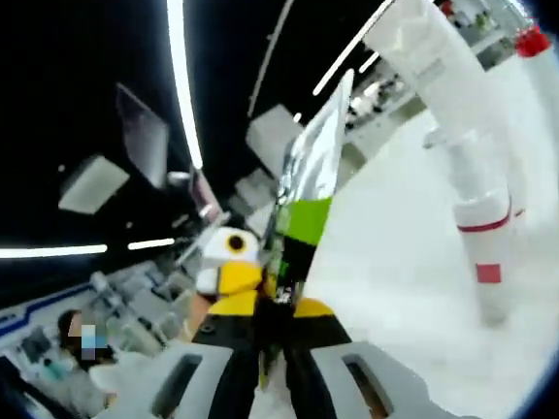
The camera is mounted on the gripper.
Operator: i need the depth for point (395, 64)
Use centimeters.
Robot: The depth is 9.1 centimeters.
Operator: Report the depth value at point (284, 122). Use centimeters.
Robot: About 438.7 centimeters from the camera.
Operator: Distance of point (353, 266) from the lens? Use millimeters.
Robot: I'd estimate 259 millimeters.
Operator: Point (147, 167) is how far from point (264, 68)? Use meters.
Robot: That's roughly 3.126 meters.
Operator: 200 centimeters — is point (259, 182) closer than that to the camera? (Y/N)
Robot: N
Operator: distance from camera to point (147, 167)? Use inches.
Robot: The depth is 35.3 inches.
